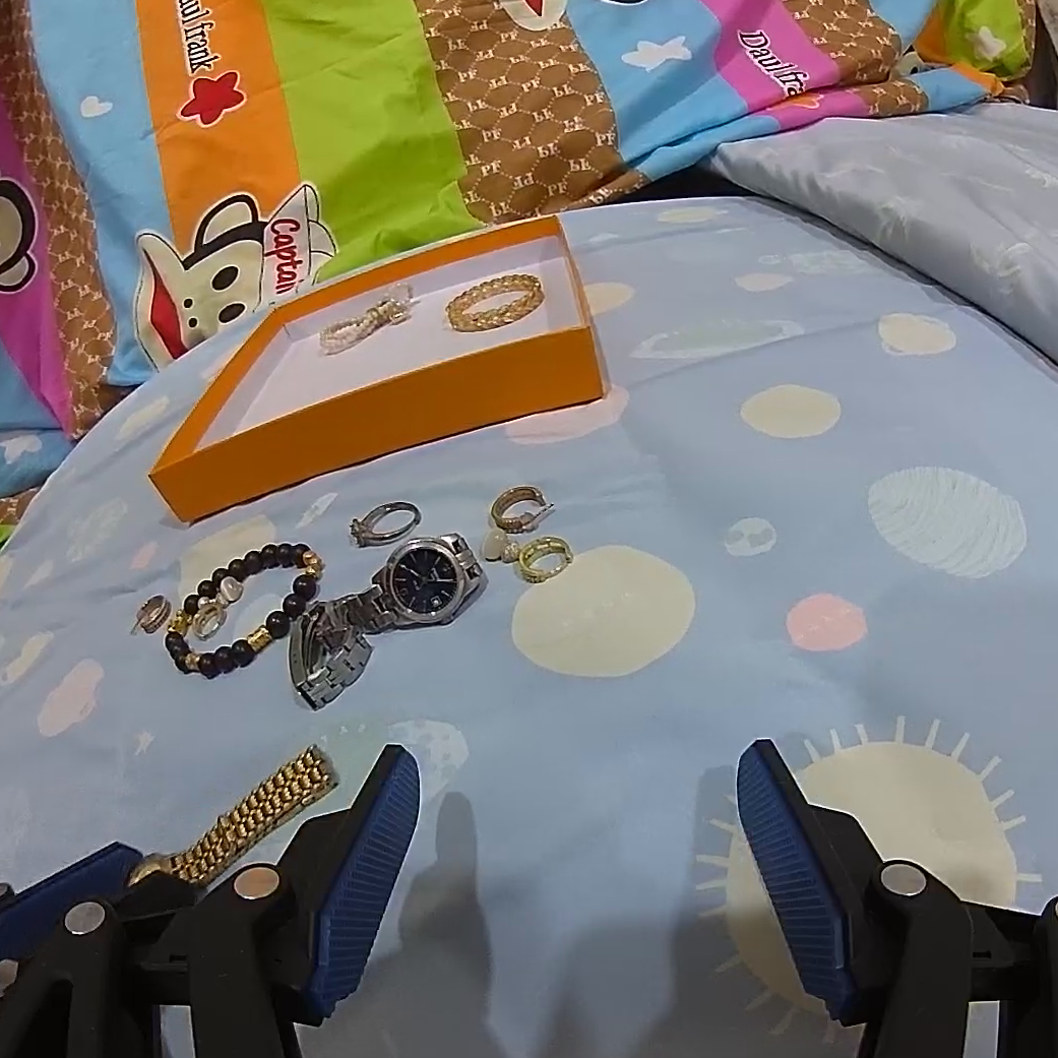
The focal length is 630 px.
- How much jaw opening does the dark dial require? (in cm)
- To fit around the dark dial, the fingers should spread 2.0 cm.
